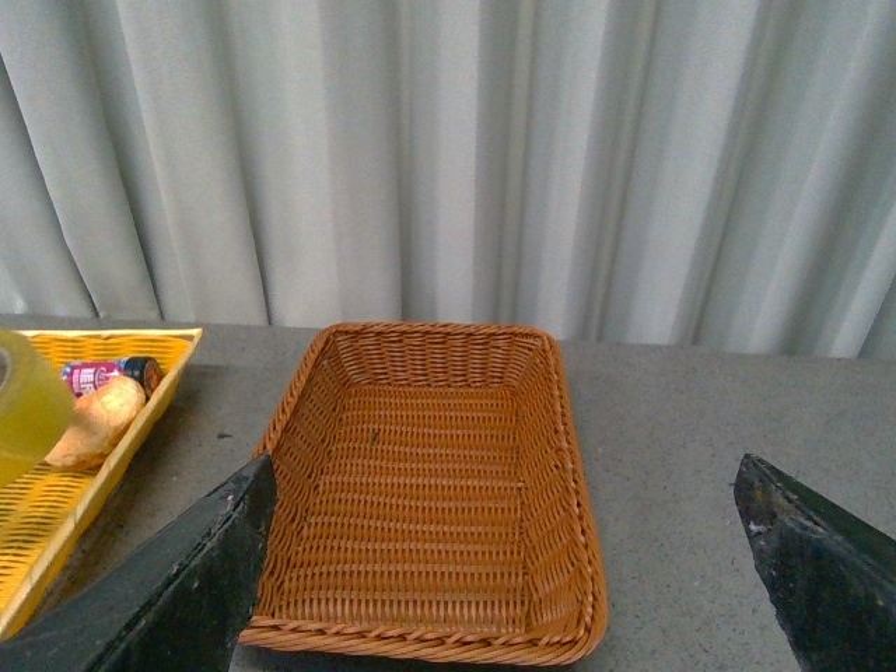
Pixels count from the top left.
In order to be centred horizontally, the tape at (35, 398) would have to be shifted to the right.
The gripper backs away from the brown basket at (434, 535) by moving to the right.
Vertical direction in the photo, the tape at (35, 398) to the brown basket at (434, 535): down.
